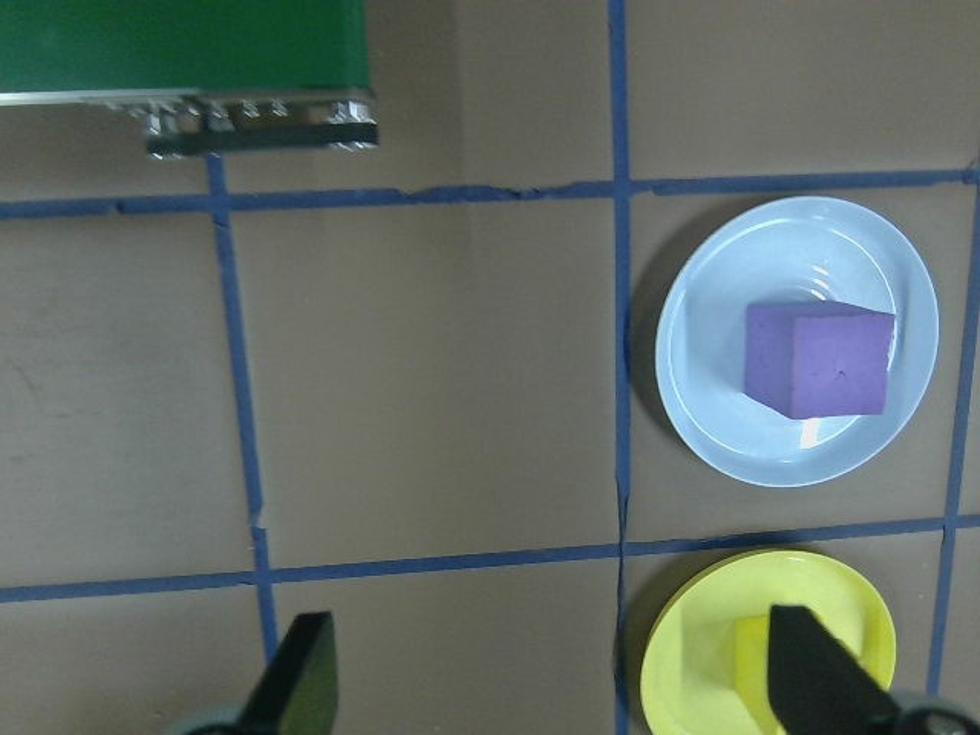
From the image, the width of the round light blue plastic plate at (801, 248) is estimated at nineteen centimetres.
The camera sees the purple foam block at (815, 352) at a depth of forty centimetres.
